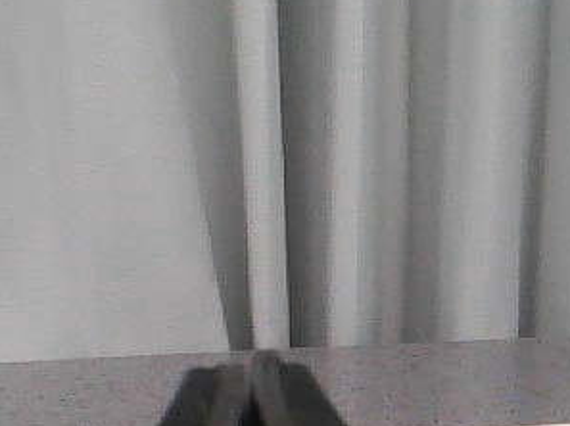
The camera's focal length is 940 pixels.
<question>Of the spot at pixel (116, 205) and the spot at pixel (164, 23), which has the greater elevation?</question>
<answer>The spot at pixel (164, 23) is higher.</answer>
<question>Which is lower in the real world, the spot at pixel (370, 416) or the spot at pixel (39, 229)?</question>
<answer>The spot at pixel (370, 416) is lower.</answer>
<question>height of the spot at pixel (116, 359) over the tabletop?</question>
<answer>It's 0.0 inches up.</answer>
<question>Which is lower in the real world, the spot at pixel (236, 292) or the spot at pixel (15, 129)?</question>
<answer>It's the spot at pixel (236, 292).</answer>
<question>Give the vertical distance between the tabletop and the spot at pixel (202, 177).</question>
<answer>Its height is 4.7 inches.</answer>
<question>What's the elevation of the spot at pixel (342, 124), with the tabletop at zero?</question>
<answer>It's 6.1 inches up.</answer>
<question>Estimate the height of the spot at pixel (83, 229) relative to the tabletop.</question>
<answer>Its height is 3.4 inches.</answer>
